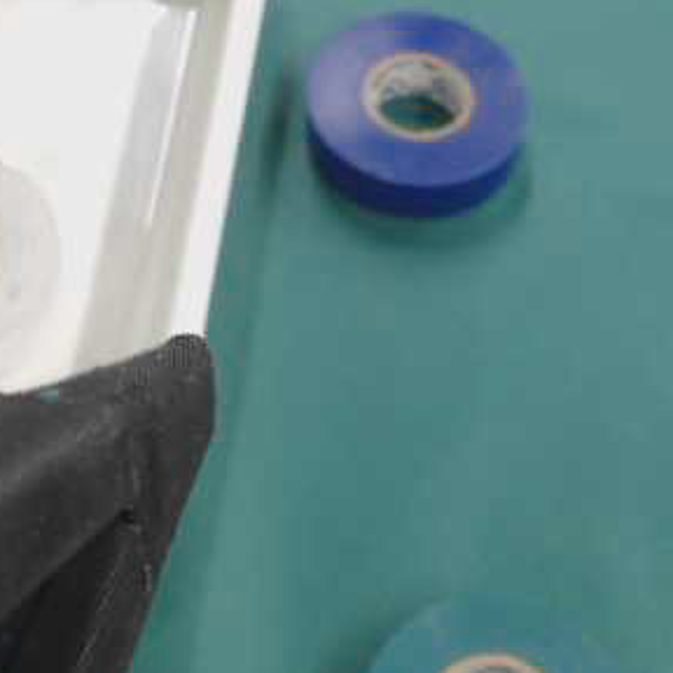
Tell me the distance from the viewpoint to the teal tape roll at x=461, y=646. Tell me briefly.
About 15.8 inches.
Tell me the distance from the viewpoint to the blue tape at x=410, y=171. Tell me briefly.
About 18.9 inches.
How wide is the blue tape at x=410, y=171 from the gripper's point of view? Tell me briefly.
Best guess: 2.8 inches.
